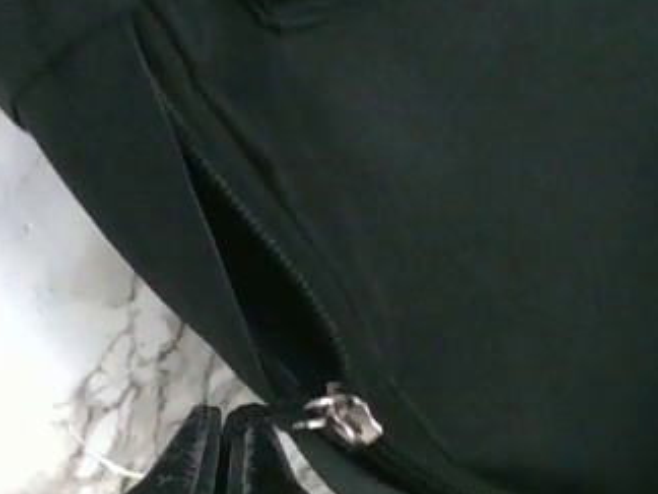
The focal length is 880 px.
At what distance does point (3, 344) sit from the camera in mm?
266

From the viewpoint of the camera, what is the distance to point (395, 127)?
243 millimetres

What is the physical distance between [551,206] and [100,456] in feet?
0.527

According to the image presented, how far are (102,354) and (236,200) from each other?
4.79 inches

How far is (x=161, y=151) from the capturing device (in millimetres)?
171

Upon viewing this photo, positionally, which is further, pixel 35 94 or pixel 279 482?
pixel 35 94

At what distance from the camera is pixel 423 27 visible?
0.832ft

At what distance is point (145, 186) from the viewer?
17.1cm

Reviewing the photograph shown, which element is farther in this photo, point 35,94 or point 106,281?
point 106,281

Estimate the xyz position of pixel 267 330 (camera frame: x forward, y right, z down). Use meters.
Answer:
(0.170, -0.012, 0.016)

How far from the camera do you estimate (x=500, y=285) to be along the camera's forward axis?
247 mm

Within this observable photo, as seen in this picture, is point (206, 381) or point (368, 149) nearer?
point (368, 149)

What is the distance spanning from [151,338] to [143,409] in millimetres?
24

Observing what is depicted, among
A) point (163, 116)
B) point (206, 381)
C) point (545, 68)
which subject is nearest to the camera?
point (163, 116)

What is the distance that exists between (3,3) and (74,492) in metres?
0.162

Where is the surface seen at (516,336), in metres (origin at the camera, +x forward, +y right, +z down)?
(0.244, 0.051, 0.025)

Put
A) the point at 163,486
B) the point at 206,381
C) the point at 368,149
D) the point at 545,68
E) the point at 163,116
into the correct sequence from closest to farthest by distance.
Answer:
the point at 163,486 < the point at 163,116 < the point at 368,149 < the point at 545,68 < the point at 206,381

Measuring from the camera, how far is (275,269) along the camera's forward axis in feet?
0.571

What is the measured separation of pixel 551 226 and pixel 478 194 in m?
0.025

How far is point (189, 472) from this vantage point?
0.107 metres

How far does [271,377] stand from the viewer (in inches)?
6.20

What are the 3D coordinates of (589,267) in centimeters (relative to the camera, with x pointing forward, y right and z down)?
(25.8, 7.4, 0.6)

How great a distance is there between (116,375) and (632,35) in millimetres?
190
